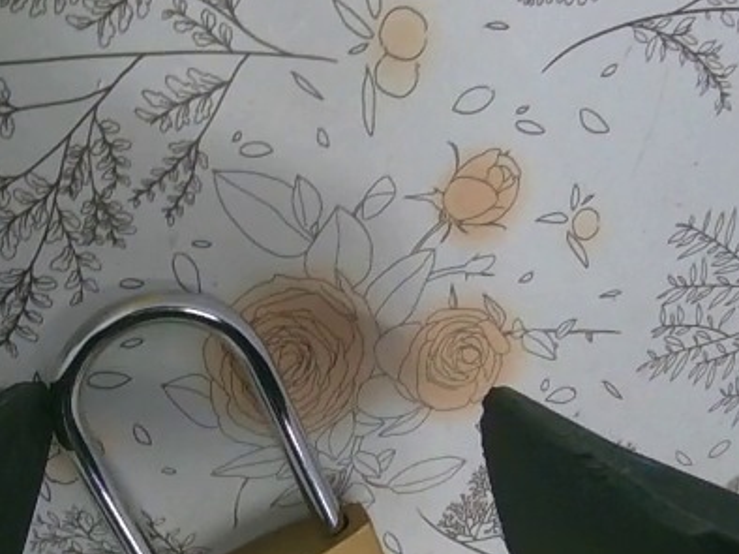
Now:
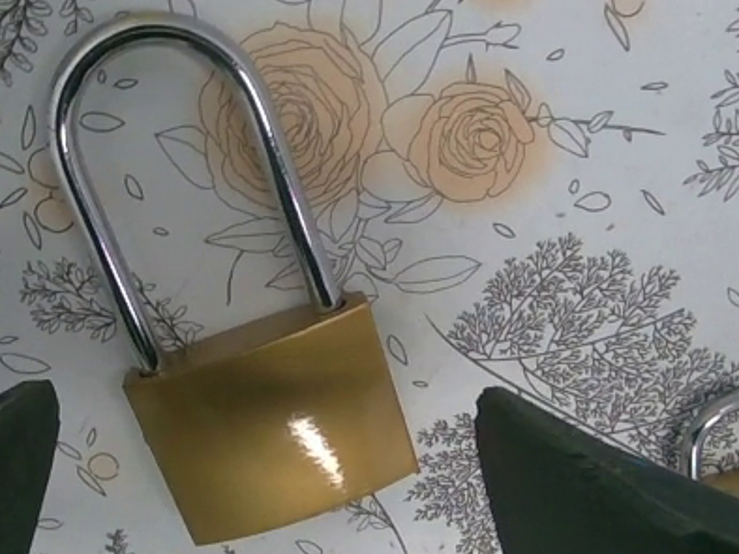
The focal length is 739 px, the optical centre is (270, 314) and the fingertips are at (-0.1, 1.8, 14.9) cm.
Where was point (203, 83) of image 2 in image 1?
[206, 338]
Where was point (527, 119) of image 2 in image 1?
[503, 333]
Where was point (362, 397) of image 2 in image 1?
out of view
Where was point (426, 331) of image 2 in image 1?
[418, 524]
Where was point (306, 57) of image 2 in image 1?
[304, 302]
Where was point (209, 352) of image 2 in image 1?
out of view
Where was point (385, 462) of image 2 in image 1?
out of view
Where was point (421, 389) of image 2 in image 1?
out of view
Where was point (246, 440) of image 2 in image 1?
out of view
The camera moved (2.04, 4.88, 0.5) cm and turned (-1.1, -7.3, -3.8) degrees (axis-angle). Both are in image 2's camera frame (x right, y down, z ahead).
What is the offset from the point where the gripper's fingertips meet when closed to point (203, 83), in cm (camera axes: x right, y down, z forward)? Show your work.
Same point in image 1: (206, 338)
Lens distortion: small
With the camera's turn undone = (206, 338) rotated by (1.1, 7.3, 3.8) degrees = (299, 323)
Shift in y = 323 - 83 = 240 px
Pixels from centre = 323 - 314 = 9 px
Depth = (focal length * move down - pixels from centre * move ahead) / shift = (739 * 4.88 - 9 * 0.5) / 240 = (3606.32 - 4.5) / 240 = 3601.82 / 240 = 15.0 cm
Right of the camera = (x - centre x) * depth / focal length = (203 - 270) * 15.0 / 739 = -1.4 cm
Down from the camera = (y - centre y) * depth / focal length = (83 - 314) * 15.0 / 739 = -4.7 cm
Offset = (right, down, depth) - fingertips = (-1.4, -4.7, 15.0) - (-0.1, 1.8, 14.9) = (-1.3, -6.5, 0.1) cm
Is that point where the fingertips would close? no
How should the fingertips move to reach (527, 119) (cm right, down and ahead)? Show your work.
Same point in image 1: (503, 333)
Lens distortion: small
With the camera's turn undone = (503, 333) rotated by (1.1, 7.3, 3.8) degrees = (610, 339)
Shift in y = 339 - 119 = 220 px
Pixels from centre = 339 - 314 = 25 px
Depth = (focal length * move down - pixels from centre * move ahead) / shift = (739 * 4.88 - 25 * 0.5) / 220 = (3606.32 - 12.5) / 220 = 3593.82 / 220 = 16.3 cm
Right of the camera = (x - centre x) * depth / focal length = (527 - 270) * 16.3 / 739 = 5.7 cm
Down from the camera = (y - centre y) * depth / focal length = (119 - 314) * 16.3 / 739 = -4.3 cm
Offset = (right, down, depth) - fingertips = (5.7, -4.3, 16.3) - (-0.1, 1.8, 14.9) = (5.8, -6.1, 1.4) cm
Is that point where the fingertips would close? no
